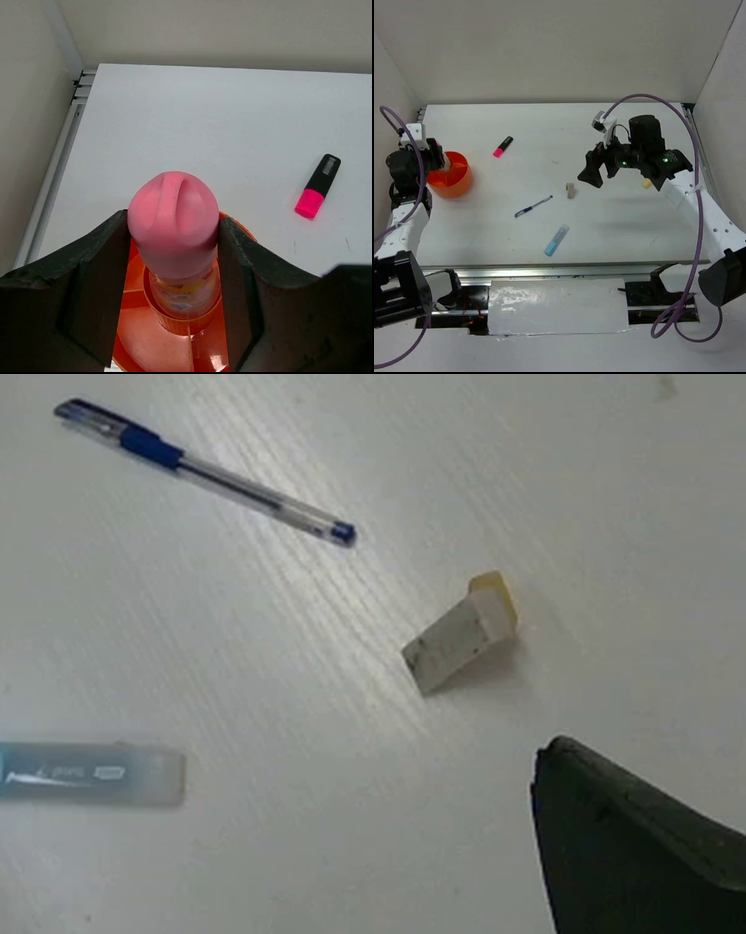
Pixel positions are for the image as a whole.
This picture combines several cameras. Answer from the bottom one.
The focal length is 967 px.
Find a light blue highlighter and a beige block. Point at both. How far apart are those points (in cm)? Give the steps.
Light blue highlighter: at (79, 768), depth ≈ 40.1 cm
Beige block: at (465, 635), depth ≈ 35.4 cm
Difference in the image plane ≈ 16.1 cm
Depth difference = 40.1 − 35.4 = 4.7 cm
Straight-line distance = √(difference in the image plane² + depth difference²) = √(16.1² + 4.7²) = 16.8 cm
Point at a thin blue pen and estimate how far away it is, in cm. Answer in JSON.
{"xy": [205, 478], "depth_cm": 42.6}
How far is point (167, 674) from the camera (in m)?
0.41
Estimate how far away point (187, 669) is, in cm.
41.1
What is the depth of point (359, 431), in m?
0.42
